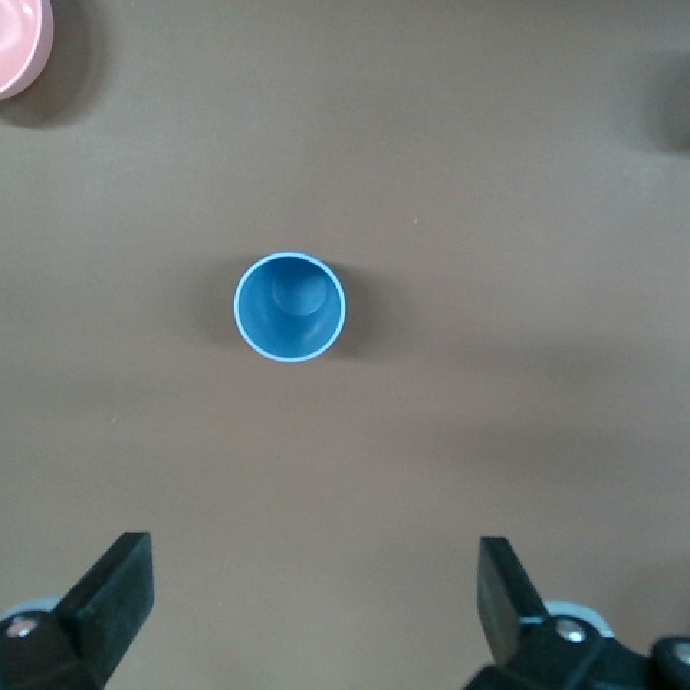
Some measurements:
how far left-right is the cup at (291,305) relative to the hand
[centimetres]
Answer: With respect to the gripper tips, the lateral displacement of the cup at (291,305) is 4.5 centimetres left.
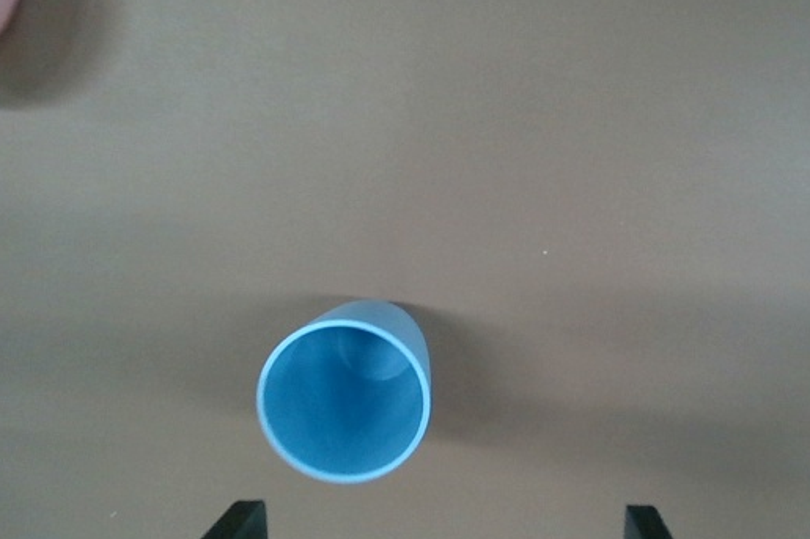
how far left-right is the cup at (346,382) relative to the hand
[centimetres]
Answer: With respect to the gripper tips, the lateral displacement of the cup at (346,382) is 7.6 centimetres left.
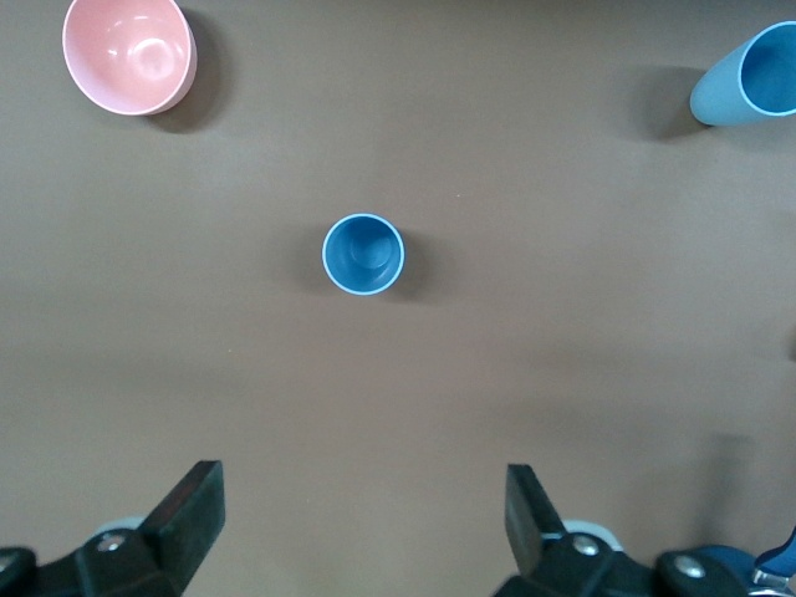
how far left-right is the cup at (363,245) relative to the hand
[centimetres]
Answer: With respect to the gripper tips, the lateral displacement of the cup at (363,245) is 2.9 centimetres left.
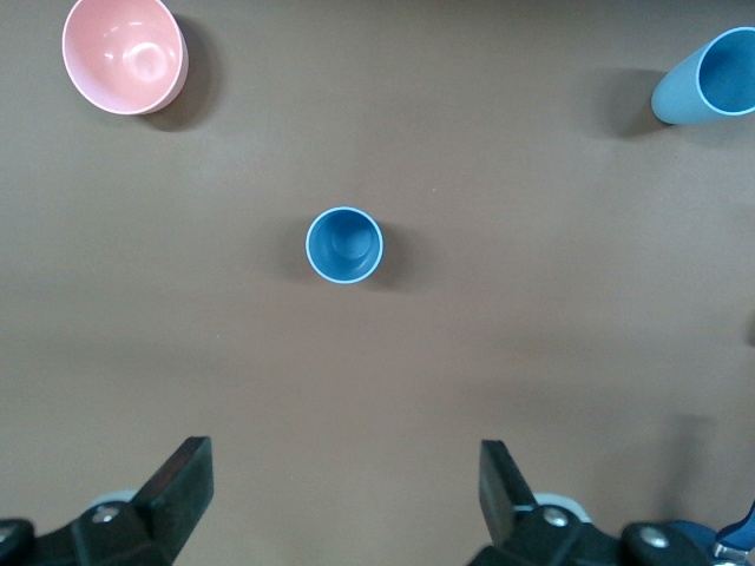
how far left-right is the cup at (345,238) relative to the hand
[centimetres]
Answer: With respect to the gripper tips, the lateral displacement of the cup at (345,238) is 3.0 centimetres left.
